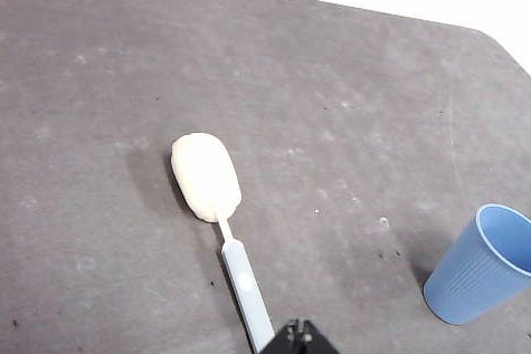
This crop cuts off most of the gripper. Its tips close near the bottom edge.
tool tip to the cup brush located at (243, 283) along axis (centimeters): 26.2
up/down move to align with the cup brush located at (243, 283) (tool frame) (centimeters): down by 11.1
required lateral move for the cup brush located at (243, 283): left
